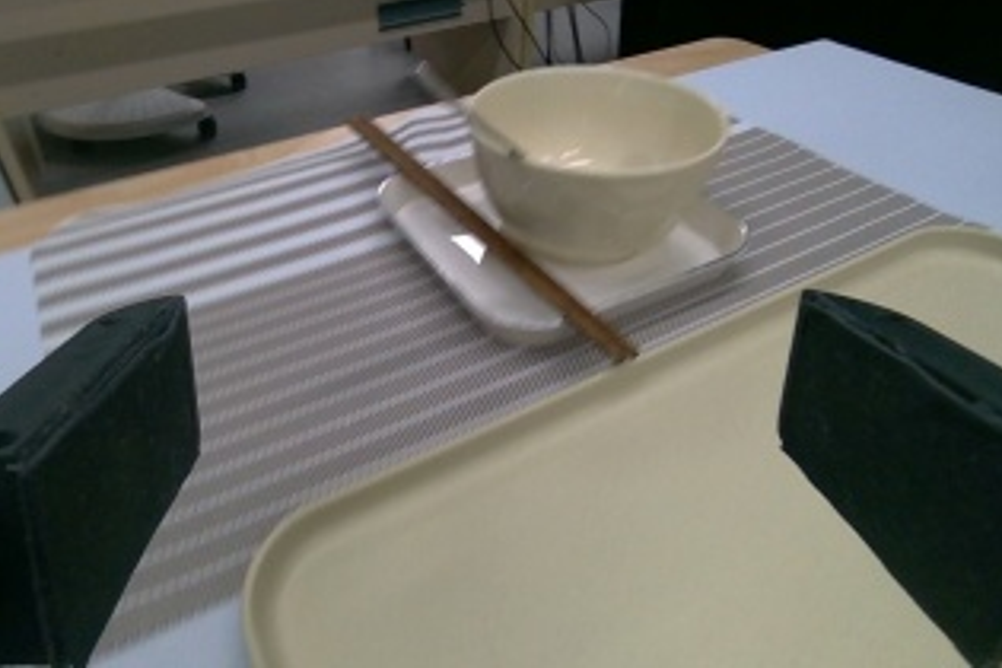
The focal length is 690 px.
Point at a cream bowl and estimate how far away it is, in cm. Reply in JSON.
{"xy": [615, 135], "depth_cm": 37.5}
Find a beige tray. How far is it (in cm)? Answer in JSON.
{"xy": [612, 535], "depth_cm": 22.3}
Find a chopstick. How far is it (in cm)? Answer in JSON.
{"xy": [542, 281], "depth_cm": 29.8}
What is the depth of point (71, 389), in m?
0.069
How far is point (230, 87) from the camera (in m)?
2.184
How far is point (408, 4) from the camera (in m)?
1.502
